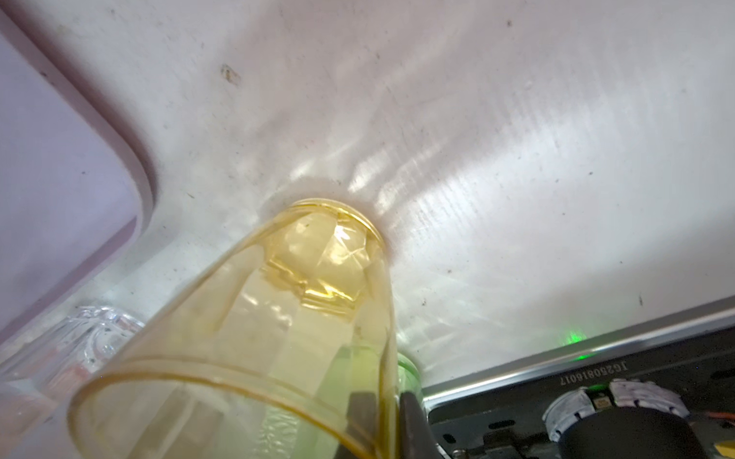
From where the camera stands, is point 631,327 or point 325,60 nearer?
point 325,60

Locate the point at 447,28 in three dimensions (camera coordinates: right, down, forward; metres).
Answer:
(0.026, -0.062, 0.105)

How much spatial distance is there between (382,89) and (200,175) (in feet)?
0.290

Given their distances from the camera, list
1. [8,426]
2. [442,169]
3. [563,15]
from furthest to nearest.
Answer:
1. [8,426]
2. [442,169]
3. [563,15]

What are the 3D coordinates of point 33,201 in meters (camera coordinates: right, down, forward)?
(-0.164, -0.013, 0.168)

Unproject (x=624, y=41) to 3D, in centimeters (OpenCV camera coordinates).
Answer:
(8.1, -5.6, 9.9)

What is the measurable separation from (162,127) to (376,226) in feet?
0.319

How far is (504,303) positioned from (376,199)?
0.080 meters

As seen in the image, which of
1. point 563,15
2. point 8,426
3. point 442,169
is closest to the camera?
point 563,15

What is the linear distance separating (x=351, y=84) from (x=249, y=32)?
3.9cm

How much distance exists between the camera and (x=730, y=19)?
9.2 cm

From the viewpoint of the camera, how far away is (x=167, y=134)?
0.459 ft

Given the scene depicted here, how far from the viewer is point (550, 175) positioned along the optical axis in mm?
123

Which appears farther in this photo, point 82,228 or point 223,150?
point 82,228

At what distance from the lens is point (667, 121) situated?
0.354 feet

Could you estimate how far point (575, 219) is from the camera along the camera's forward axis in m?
0.131

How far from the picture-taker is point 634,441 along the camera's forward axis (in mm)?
135

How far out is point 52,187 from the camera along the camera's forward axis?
6.35 inches

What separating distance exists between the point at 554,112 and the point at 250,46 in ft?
0.363

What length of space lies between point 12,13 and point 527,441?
0.884 ft

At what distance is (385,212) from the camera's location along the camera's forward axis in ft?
0.470

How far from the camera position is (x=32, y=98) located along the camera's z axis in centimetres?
13.8

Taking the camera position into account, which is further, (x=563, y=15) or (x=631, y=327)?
(x=631, y=327)
